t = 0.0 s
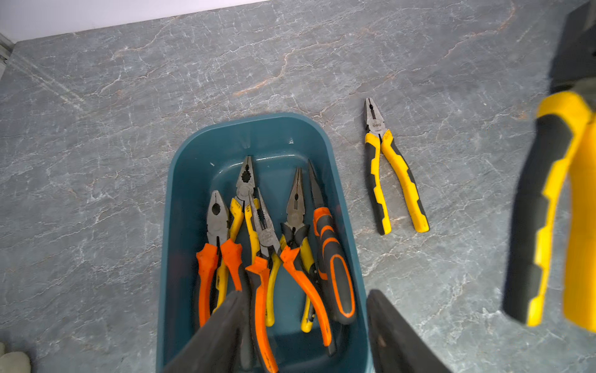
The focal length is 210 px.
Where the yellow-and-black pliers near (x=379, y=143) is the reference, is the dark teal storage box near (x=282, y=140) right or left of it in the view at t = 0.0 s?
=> Left.
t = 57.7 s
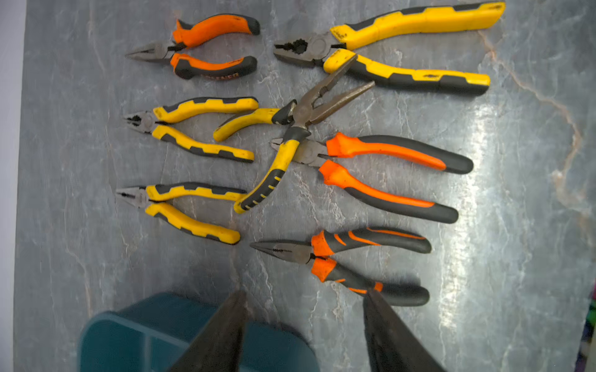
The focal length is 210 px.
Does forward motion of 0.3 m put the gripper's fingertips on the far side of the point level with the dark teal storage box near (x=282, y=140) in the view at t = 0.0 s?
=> Yep.
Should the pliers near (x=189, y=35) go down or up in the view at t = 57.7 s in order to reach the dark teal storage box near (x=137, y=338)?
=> Down.
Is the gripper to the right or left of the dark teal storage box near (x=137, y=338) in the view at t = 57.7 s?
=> Right.
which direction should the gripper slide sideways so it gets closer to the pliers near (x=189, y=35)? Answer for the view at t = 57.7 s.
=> Left.
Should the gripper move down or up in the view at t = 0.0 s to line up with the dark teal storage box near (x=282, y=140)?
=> Up.
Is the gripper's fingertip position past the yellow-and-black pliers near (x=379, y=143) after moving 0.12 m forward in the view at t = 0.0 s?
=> Nope.
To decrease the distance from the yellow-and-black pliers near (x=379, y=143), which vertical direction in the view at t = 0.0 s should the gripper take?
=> Up.
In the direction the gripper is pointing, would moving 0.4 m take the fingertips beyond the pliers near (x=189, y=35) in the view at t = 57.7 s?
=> Yep.
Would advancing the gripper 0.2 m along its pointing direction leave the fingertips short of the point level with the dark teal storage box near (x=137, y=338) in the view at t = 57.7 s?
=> Nope.
